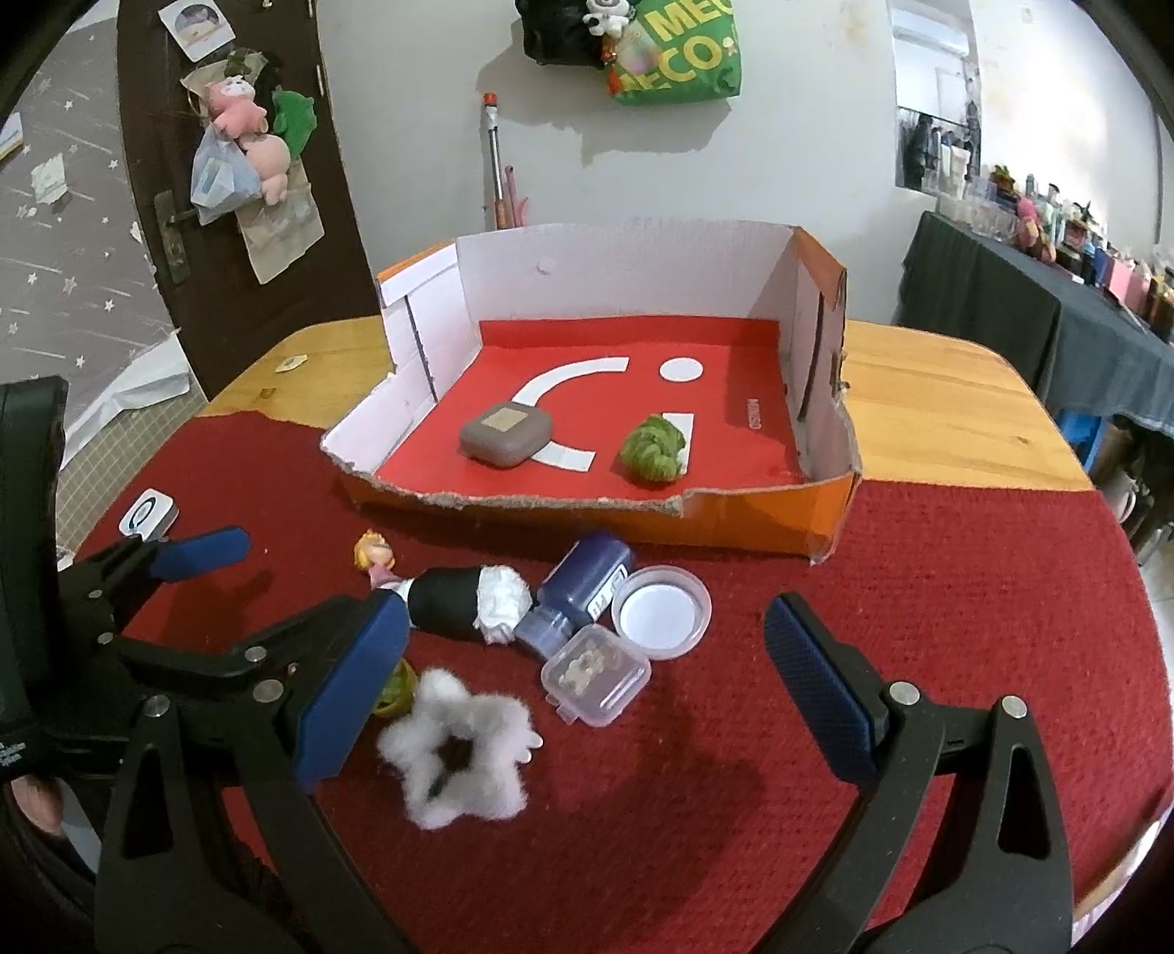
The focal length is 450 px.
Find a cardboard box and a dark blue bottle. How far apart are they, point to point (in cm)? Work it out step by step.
Cardboard box: at (711, 326), depth ≈ 33.3 cm
Dark blue bottle: at (580, 588), depth ≈ 17.4 cm
Difference across the image ≈ 18.8 cm
Depth difference = 33.3 - 17.4 = 15.9 cm
Distance = √(difference across the image² + depth difference²) = √(18.8² + 15.9²) = 24.6 cm
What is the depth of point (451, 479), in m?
0.260
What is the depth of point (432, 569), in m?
0.198
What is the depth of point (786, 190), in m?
0.967
